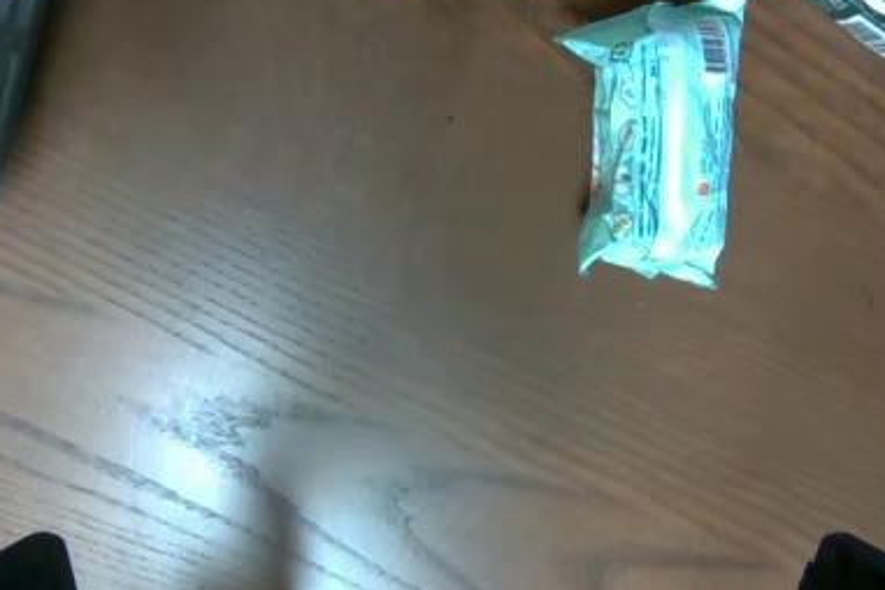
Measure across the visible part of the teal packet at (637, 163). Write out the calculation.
Real size ≈ 10.6 cm
Edges: (629, 265), (652, 4)
Size in pixels = sqrt((652 - 629)^2 + (265 - 4)^2) = 262 px
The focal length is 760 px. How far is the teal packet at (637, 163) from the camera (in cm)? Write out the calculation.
Depth = focal length * real size / size in pixels = 760 * 10.6 / 262 = 30.7 cm
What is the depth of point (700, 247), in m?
0.324
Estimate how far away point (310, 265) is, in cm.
34.3
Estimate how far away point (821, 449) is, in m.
0.384
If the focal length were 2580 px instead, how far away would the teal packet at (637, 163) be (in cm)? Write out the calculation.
Depth = focal length * real size / size in pixels = 2580 * 10.6 / 262 = 104.4 cm
